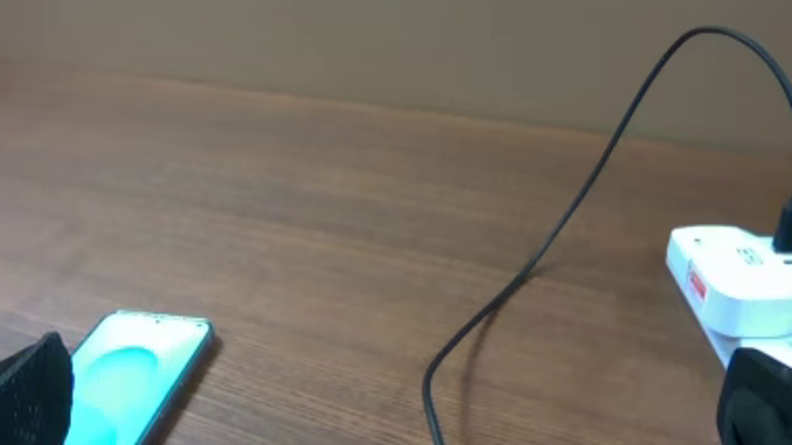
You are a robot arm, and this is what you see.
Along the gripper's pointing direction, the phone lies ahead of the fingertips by 202 mm.
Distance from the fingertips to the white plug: 286 mm.
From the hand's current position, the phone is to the left.
